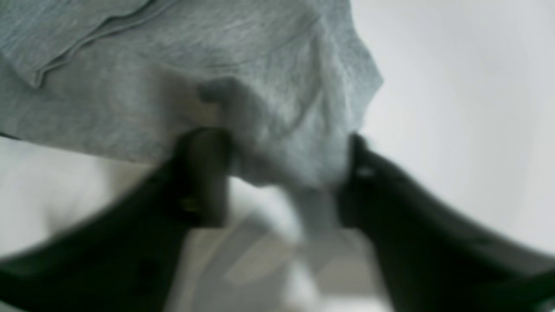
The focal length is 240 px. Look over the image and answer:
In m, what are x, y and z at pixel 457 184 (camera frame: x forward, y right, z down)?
(0.117, 0.089, 0.014)

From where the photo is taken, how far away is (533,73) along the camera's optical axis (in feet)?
0.392

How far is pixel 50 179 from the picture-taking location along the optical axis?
0.123m

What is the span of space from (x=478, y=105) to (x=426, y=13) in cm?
5.7

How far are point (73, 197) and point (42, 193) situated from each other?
0.070 feet

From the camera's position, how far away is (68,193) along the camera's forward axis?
0.120 metres

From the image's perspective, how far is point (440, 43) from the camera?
4.92 inches

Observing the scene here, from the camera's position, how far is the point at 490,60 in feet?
0.401

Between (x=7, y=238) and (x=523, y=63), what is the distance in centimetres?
28.0

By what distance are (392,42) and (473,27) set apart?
0.143 feet

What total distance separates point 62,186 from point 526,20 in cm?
25.9

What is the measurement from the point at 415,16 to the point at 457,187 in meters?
0.094

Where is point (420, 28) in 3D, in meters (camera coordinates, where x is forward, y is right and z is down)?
(0.127, 0.077, -0.069)

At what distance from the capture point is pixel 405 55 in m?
0.126

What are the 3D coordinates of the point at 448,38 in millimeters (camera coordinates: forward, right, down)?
(125, 91, -63)

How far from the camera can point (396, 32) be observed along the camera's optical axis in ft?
0.420

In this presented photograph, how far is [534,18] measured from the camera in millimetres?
122

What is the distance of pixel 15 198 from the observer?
12.3 cm
